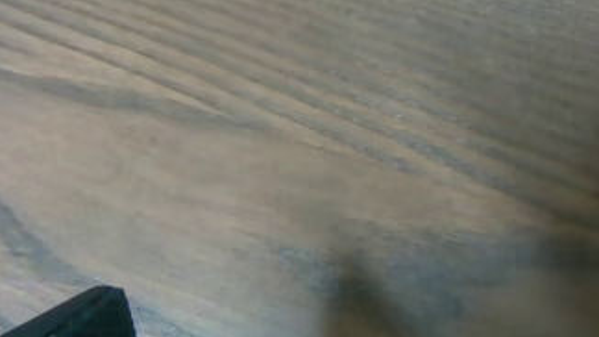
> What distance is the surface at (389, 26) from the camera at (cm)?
21.4 cm.
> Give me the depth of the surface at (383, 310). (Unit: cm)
Estimated at 17.9 cm.
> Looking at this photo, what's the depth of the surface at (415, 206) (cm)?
Looks like 18.8 cm.
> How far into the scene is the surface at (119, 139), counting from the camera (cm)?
Somewhere near 21.6 cm.
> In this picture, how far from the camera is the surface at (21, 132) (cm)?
Close to 22.3 cm.
